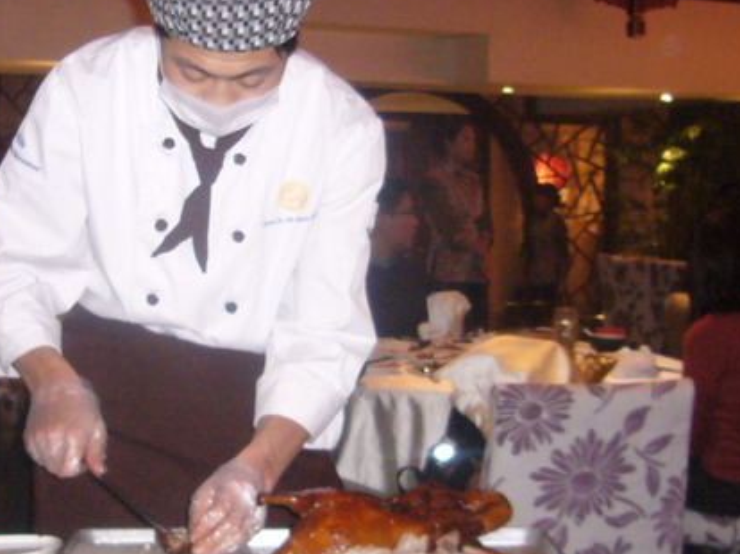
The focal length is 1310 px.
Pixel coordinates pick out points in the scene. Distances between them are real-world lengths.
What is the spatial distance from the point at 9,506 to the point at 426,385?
2183 mm

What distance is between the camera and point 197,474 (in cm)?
186

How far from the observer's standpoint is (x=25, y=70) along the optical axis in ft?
26.4

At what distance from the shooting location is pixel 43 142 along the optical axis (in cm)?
186

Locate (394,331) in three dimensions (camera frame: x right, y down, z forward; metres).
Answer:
(0.10, 0.25, 5.93)

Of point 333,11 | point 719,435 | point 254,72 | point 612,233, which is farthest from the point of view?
point 612,233

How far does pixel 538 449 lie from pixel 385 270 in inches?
109

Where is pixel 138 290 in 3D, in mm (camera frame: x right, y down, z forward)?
(-334, 19, 1874)

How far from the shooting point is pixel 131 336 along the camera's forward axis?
188 centimetres

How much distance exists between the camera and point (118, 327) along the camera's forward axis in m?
1.89

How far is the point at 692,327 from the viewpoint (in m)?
4.25

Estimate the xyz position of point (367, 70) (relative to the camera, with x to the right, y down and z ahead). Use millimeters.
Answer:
(-33, -1432, 9345)

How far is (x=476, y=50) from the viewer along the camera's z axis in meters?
9.44

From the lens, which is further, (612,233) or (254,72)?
(612,233)

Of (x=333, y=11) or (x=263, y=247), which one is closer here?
(x=263, y=247)

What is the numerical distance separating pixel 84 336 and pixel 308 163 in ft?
1.36

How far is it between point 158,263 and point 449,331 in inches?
140

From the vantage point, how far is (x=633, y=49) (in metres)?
10.2

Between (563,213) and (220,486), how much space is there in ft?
31.8

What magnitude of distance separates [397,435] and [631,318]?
211 inches

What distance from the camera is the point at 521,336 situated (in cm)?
512

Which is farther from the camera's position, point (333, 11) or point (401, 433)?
point (333, 11)

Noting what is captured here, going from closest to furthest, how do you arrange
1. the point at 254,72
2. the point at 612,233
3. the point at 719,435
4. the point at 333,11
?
the point at 254,72 < the point at 719,435 < the point at 333,11 < the point at 612,233
